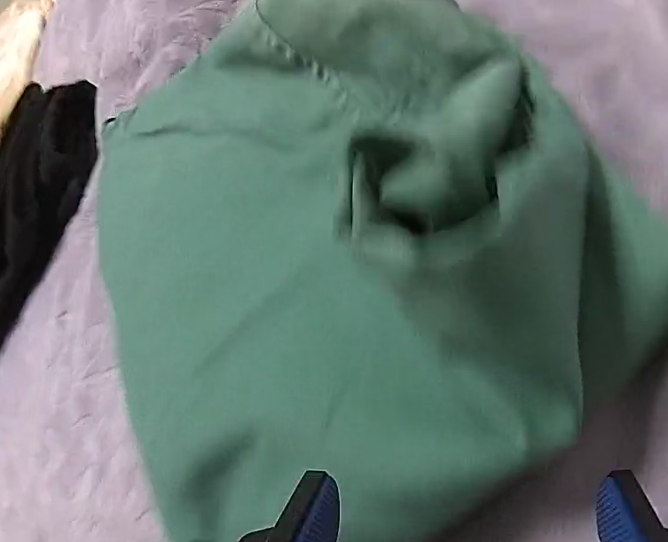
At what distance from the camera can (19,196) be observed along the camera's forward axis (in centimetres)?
58.7

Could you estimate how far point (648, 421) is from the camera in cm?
15.4

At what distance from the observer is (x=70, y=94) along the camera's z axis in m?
0.641

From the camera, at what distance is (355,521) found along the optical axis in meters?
0.175

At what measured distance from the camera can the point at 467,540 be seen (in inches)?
6.96

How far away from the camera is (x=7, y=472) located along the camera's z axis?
0.475 meters

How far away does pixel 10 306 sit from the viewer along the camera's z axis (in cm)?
56.1

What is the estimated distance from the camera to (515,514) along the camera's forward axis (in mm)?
170

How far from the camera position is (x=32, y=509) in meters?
0.421
